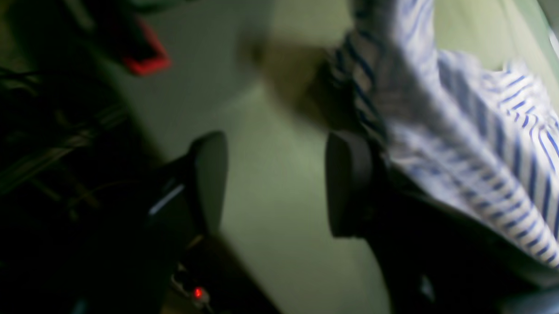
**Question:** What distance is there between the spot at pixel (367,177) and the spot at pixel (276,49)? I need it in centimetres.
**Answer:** It comes to 21.9 centimetres.

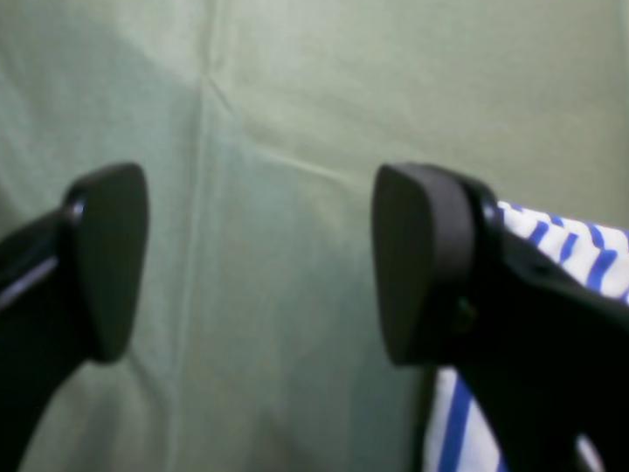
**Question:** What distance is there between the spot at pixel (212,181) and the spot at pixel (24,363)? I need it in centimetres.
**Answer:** It comes to 14.5 centimetres.

